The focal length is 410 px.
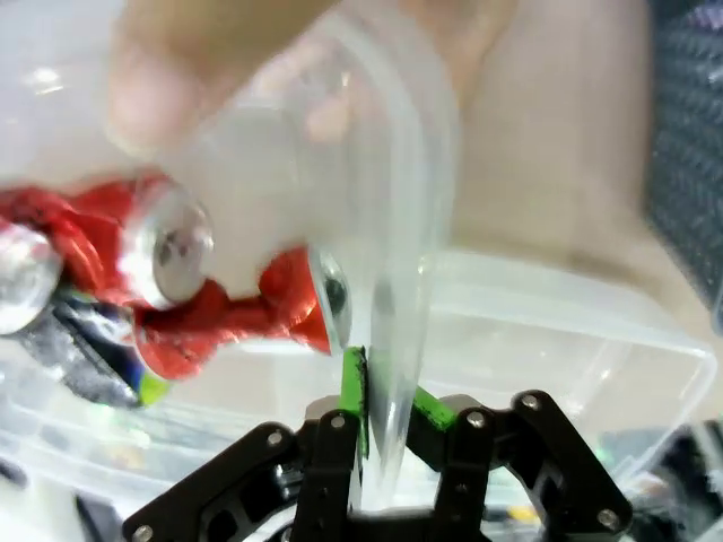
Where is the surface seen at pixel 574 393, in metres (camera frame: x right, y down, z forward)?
(0.214, 0.116, 0.365)

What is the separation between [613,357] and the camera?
1.122 feet

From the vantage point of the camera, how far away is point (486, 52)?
22.5cm

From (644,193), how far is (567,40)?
130 mm

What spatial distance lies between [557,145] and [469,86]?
2.97 inches

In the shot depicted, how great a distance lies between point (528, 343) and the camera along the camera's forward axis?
13.17 inches

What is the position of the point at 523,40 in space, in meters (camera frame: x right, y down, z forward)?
(0.104, -0.154, 0.219)

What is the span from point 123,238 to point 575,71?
10.89 inches

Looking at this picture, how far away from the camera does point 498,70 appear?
232mm

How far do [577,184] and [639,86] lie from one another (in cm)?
9.0

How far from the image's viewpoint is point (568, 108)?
0.238 m

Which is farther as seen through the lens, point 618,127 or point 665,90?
point 618,127

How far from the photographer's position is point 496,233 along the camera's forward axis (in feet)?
0.957

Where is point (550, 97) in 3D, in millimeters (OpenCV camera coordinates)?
(126, -121, 236)

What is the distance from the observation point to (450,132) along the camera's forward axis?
0.827 ft

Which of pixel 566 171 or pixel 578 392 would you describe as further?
pixel 578 392

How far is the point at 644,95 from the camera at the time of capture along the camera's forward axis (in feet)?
0.728

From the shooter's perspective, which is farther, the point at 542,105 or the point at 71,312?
the point at 542,105

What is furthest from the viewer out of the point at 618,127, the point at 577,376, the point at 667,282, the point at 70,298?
the point at 577,376

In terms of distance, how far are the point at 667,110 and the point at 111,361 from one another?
0.341 metres

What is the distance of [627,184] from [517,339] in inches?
6.24

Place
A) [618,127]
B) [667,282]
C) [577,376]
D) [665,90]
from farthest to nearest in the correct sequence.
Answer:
[577,376], [667,282], [618,127], [665,90]

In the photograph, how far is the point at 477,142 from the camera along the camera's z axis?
10.21 inches
